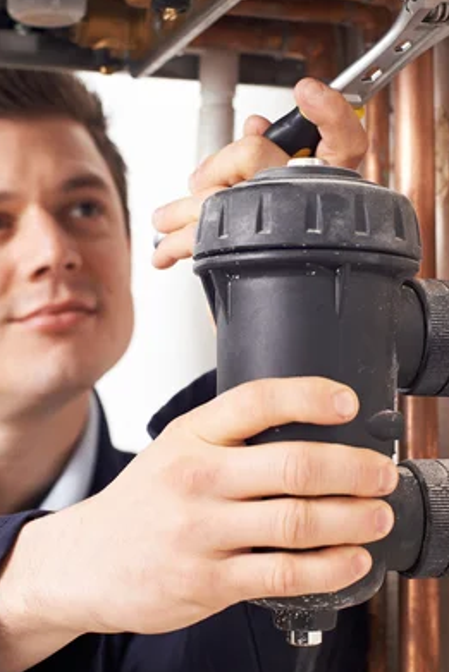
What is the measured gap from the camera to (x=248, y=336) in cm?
49

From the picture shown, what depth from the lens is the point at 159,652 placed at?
102 cm

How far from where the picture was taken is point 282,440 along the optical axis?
0.47 meters

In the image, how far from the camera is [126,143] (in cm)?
108

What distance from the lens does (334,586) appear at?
46 cm

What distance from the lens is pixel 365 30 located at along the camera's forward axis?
911mm

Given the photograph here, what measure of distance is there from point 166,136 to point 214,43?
139 millimetres

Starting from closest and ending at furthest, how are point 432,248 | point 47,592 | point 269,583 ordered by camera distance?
point 269,583
point 47,592
point 432,248

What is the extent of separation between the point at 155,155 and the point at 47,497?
1.11ft

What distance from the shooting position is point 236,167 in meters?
0.72

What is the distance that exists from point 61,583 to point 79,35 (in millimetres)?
523

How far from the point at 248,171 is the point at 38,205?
1.23 ft

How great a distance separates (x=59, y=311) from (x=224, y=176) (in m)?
0.35

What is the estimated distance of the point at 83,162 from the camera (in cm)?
108

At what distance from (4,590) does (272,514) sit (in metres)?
0.20

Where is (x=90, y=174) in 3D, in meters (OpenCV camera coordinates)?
(-0.13, -0.15, 1.08)

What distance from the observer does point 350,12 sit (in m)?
0.89

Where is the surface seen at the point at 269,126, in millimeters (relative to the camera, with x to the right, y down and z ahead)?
(29, -138, 749)

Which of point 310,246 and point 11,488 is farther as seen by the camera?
point 11,488

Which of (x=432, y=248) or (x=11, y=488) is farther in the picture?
(x=11, y=488)

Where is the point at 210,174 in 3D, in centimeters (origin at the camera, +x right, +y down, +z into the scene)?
(-1, -11, 74)

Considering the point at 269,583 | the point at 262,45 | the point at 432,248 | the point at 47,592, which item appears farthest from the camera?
the point at 262,45

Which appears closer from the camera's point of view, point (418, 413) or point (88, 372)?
point (418, 413)
